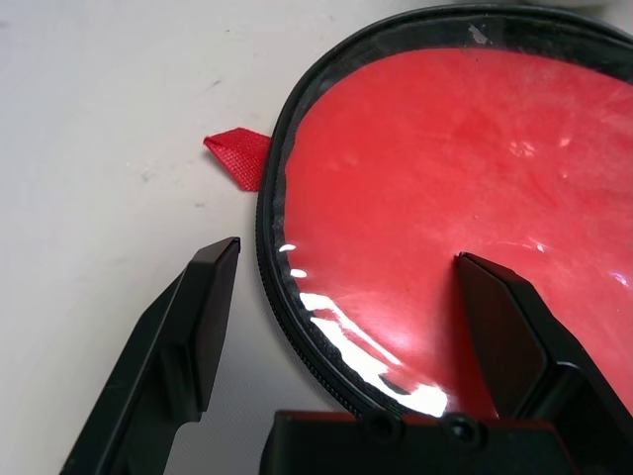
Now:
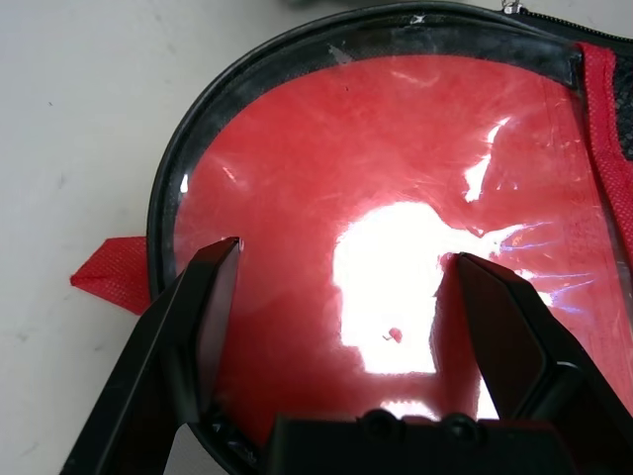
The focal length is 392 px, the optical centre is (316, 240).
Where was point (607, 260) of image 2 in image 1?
out of view
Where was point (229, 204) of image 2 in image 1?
[356, 112]
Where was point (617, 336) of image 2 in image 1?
out of view
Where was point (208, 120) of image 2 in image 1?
[358, 49]
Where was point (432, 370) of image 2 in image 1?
hidden
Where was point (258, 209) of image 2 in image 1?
[379, 123]
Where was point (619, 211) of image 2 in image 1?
out of view
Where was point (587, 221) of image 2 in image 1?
out of view
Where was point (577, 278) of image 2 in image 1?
out of view
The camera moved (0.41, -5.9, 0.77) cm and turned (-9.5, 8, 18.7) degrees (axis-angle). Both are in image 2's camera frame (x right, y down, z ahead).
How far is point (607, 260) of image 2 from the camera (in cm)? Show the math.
In image 1: out of view, so can't triangulate
Depth by eye: about 12.6 cm
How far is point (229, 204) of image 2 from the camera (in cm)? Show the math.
In image 1: (356, 112)
Lens distortion: small
With the camera's turn undone = (356, 112) rotated by (9.5, -8, -18.7) degrees = (245, 38)
Shift in y = 38 - 204 = -166 px
Pixels from centre = 38 - 240 = -202 px
Depth = (focal length * move down - pixels from centre * move ahead) / shift = (392 * (-5.9) - (-202) * 0.77) / (-166) = (-2312.8 - (-155.54)) / (-166) = -2157.26 / (-166) = 13.0 cm
